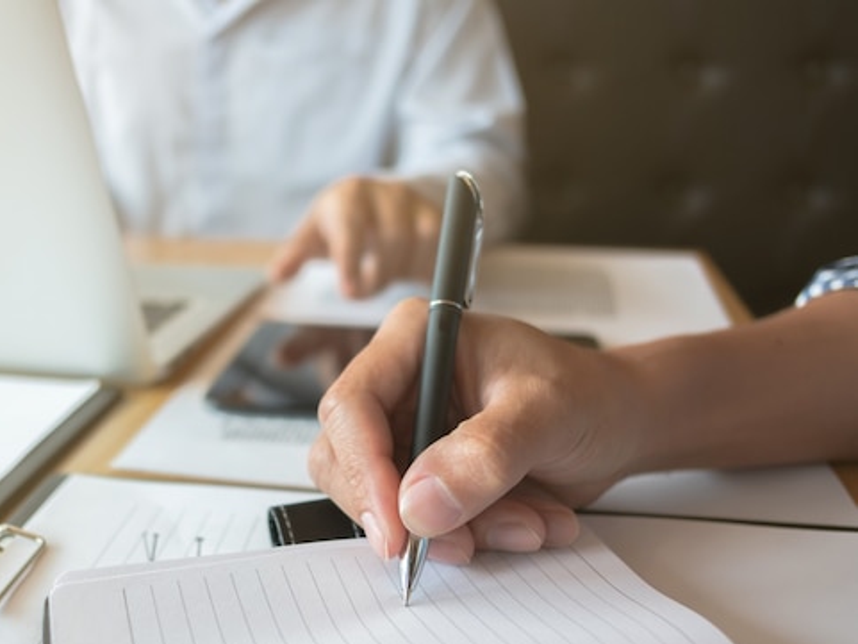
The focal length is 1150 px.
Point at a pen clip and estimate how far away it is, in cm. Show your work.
Location: (477, 234)
Edge pixels: (470, 305), (473, 175)
Size in pixels = sqrt((473 - 470)^2 + (305 - 175)^2) = 130 px
Actual size: about 4.3 cm
Depth = focal length * actual size / size in pixels = 1150 * 4.3 / 130 = 38.0 cm
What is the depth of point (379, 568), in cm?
33.5
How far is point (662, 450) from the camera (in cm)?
38.2
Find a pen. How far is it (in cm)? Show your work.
Location: (443, 336)
Edge pixels: (407, 603), (464, 172)
Size in pixels = sqrt((464 - 407)^2 + (603 - 172)^2) = 435 px
Actual size: about 13.9 cm
Depth = focal length * actual size / size in pixels = 1150 * 13.9 / 435 = 36.7 cm
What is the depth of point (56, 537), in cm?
36.6
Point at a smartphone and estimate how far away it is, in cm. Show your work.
Location: (286, 368)
Edge pixels: (207, 400), (373, 330)
Size in pixels = sqrt((373 - 207)^2 + (400 - 330)^2) = 180 px
Actual size: about 7.5 cm
Depth = focal length * actual size / size in pixels = 1150 * 7.5 / 180 = 47.9 cm
